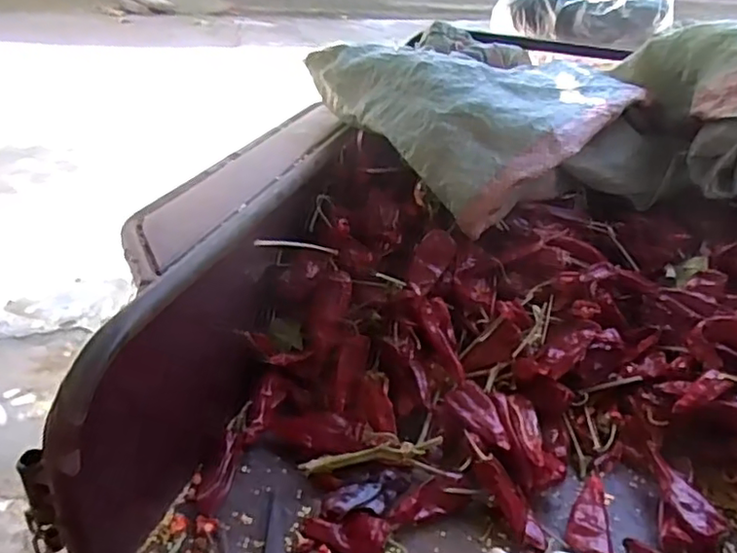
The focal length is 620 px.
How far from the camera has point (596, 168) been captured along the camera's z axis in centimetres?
77.2

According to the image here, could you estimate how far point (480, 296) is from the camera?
0.66m

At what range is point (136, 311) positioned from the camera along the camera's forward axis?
1.386 ft

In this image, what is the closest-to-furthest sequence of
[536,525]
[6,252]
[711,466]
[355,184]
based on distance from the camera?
1. [536,525]
2. [711,466]
3. [355,184]
4. [6,252]

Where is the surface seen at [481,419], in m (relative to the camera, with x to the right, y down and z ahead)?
(0.110, 0.139, 0.601)

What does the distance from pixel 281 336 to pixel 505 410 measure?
0.808 feet

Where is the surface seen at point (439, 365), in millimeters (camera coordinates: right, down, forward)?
(75, 94, 653)

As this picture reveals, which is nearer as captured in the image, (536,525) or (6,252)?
(536,525)

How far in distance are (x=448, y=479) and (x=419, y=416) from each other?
0.277 ft

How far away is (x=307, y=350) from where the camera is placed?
2.144ft

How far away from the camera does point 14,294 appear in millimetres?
1541

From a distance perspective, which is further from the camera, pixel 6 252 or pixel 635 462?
pixel 6 252

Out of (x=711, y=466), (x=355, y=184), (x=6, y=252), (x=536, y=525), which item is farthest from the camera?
(x=6, y=252)

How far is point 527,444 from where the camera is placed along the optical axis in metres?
0.58

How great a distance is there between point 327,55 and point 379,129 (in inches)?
4.90

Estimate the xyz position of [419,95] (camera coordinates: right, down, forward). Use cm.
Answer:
(5.5, -19.4, 66.6)

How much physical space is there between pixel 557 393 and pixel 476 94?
12.74 inches

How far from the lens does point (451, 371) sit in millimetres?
645

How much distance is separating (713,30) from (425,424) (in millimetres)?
570

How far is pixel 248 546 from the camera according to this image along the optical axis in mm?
527

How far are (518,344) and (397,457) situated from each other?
175 mm

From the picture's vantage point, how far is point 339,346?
2.149 feet

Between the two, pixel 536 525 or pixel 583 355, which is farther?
pixel 583 355
